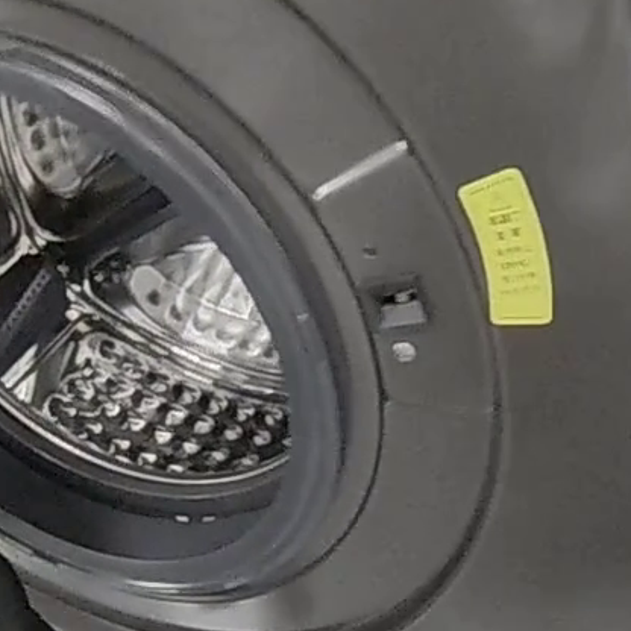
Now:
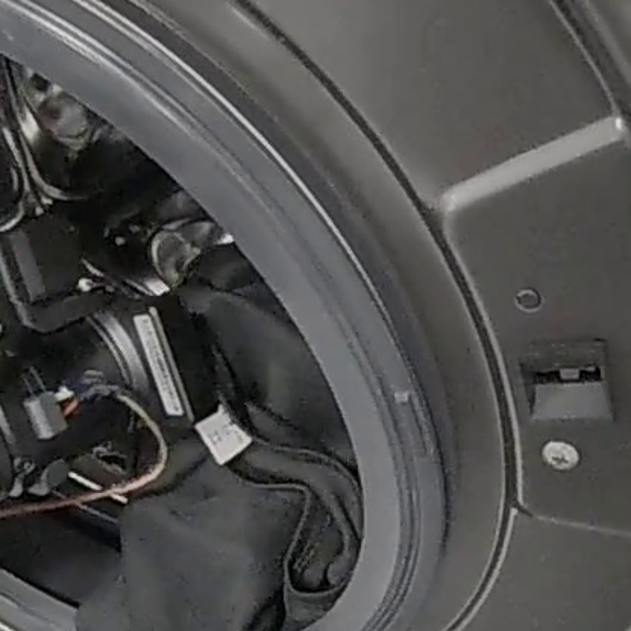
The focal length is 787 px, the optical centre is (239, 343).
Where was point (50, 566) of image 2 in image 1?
[55, 517]
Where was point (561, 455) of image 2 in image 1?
[404, 351]
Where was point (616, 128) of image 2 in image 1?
[401, 147]
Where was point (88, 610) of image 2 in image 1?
[87, 544]
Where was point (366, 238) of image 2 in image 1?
[272, 220]
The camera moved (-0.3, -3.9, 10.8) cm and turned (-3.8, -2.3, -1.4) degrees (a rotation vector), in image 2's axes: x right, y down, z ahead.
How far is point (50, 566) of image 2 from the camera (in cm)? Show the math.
Same point in image 1: (55, 517)
Lens distortion: too large to triangulate
Depth ~ 38.7 cm
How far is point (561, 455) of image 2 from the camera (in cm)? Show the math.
Same point in image 1: (404, 351)
Lens distortion: too large to triangulate
Depth ~ 17.4 cm
